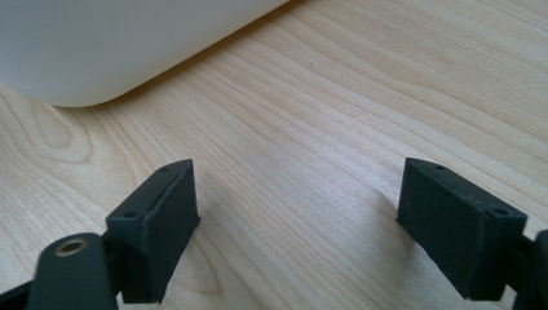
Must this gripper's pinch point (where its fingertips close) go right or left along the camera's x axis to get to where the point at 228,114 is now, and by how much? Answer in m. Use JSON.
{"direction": "left", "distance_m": 0.030}

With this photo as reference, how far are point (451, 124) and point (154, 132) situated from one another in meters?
0.134

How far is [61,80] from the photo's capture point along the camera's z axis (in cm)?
11.0

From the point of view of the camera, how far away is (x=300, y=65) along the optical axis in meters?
0.144

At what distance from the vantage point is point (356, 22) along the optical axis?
160 mm

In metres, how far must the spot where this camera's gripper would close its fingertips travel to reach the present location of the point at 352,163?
0.025

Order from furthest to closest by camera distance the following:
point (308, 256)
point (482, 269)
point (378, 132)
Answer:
1. point (378, 132)
2. point (308, 256)
3. point (482, 269)

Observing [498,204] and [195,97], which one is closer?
[498,204]

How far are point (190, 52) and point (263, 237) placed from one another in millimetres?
93

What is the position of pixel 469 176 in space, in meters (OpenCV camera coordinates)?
(0.080, 0.009, 0.114)

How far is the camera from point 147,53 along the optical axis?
0.120 meters

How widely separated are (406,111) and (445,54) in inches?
1.86

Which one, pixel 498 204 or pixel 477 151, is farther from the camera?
pixel 477 151

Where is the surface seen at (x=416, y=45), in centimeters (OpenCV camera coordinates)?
(7.7, -5.9, 15.0)

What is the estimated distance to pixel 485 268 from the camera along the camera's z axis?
6.1 cm

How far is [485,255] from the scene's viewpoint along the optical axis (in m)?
0.060

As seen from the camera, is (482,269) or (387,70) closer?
(482,269)

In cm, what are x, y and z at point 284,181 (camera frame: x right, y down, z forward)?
(0.5, 1.1, 11.3)

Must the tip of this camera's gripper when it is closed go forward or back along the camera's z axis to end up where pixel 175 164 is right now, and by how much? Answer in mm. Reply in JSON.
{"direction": "back", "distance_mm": 26}

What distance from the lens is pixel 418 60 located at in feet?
0.476

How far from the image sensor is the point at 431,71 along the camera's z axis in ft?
0.464

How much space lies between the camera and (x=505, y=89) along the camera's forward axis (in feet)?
0.444

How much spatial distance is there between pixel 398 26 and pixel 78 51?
0.515 ft

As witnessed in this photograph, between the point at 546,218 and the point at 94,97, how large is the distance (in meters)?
0.188

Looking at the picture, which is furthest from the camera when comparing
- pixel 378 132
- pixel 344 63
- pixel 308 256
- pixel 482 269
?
pixel 344 63

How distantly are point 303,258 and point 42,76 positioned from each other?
11.9cm

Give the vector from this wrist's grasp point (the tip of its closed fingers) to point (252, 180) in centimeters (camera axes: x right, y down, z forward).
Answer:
(-1.7, 0.4, 0.2)
